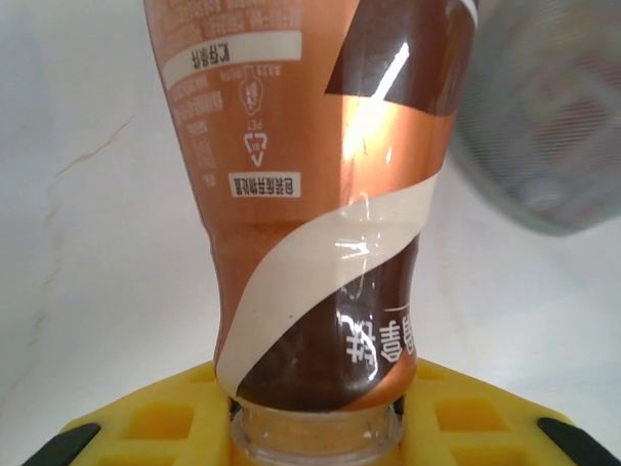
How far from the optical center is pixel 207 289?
0.230 m

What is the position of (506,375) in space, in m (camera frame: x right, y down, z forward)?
(0.138, 0.100, 0.281)

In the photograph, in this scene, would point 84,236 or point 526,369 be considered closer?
point 84,236

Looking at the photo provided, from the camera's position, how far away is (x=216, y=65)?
2.40 inches

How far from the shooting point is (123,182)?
24.0 cm

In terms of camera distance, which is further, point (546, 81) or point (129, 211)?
point (546, 81)

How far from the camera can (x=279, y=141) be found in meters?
0.061

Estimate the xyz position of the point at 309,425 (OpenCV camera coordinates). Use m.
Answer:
(0.000, 0.030, 0.062)

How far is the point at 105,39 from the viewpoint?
28.2 cm

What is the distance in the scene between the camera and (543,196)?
0.328m

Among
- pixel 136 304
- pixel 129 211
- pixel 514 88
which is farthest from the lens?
pixel 514 88

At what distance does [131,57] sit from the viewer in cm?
28.3

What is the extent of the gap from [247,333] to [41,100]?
253 millimetres

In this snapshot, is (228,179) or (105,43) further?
(105,43)

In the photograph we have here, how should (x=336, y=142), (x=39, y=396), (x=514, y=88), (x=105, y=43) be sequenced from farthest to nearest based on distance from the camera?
(x=514, y=88)
(x=105, y=43)
(x=39, y=396)
(x=336, y=142)

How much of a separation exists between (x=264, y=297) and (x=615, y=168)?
1.045 ft

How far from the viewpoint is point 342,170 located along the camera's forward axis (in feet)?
0.202

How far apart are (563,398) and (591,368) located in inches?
1.86

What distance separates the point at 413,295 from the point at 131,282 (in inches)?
7.14

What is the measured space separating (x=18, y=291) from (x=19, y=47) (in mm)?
164

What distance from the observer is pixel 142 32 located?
0.977ft

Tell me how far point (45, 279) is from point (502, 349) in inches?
11.53

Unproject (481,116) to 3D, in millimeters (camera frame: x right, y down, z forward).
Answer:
(148, -101, 346)
